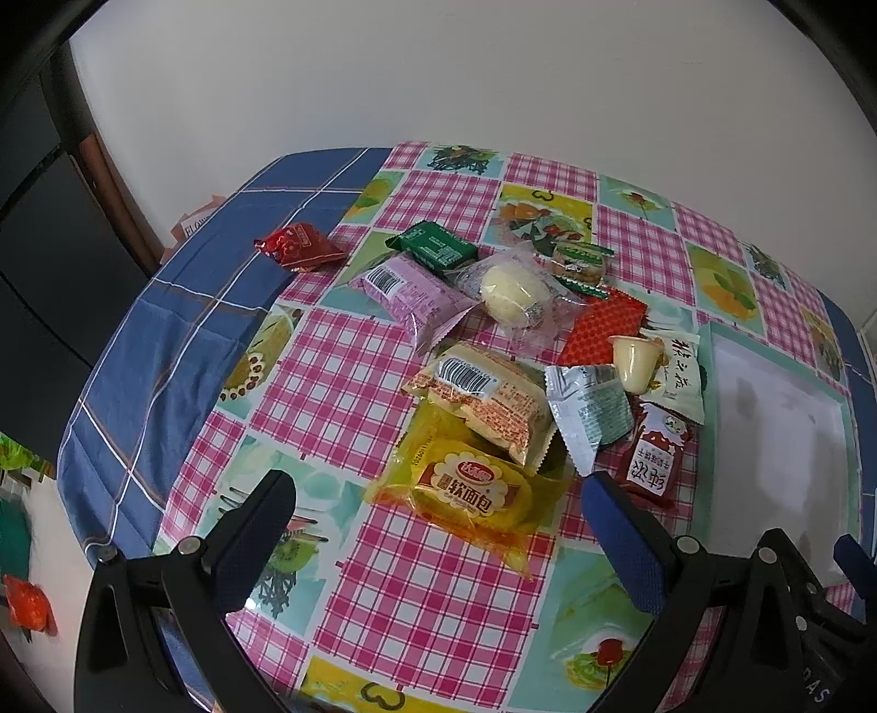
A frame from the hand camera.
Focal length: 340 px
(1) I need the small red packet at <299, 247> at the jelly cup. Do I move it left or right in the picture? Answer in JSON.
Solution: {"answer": "right"}
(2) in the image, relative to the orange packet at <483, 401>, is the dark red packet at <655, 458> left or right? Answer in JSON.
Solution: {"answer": "right"}
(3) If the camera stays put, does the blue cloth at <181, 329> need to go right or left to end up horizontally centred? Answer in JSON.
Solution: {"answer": "right"}
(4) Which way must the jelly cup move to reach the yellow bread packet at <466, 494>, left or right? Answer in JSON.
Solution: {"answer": "left"}
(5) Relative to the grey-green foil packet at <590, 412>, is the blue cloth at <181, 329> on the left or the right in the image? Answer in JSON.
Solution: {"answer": "left"}
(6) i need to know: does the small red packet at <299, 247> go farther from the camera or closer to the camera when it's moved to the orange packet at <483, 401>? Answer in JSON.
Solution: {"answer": "closer"}
